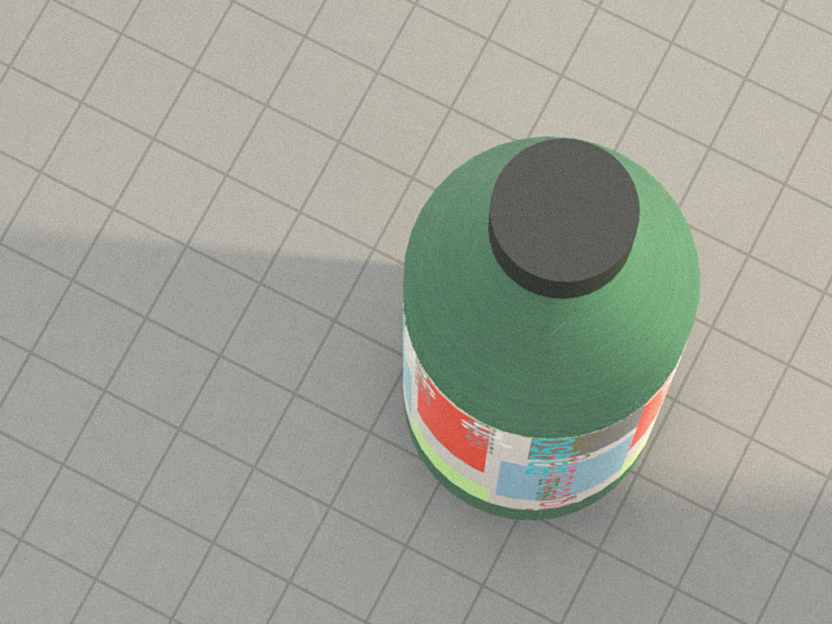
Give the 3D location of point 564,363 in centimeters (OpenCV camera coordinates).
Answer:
(3.1, 1.1, 56.5)

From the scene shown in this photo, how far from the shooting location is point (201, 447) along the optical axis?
2.277 ft

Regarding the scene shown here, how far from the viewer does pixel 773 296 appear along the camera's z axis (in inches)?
27.75

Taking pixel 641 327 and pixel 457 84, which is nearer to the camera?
pixel 641 327

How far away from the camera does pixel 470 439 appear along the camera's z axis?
61.8cm

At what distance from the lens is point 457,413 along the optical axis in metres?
0.600

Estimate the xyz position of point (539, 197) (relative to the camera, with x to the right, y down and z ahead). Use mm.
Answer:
(25, -23, 538)

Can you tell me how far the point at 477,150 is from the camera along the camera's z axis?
715mm

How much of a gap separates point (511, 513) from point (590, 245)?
160 mm

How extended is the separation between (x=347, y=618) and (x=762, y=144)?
0.168 meters

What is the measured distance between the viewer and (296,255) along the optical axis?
707 mm

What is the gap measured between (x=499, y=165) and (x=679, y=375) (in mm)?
140

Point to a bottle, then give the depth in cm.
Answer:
[543, 323], 55.7 cm

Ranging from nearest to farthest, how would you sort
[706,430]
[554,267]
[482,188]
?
[554,267]
[482,188]
[706,430]

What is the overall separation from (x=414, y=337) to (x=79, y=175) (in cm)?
16.0

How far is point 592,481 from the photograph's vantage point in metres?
0.655

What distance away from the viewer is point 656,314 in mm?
570

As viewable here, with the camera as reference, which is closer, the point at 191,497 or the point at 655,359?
the point at 655,359
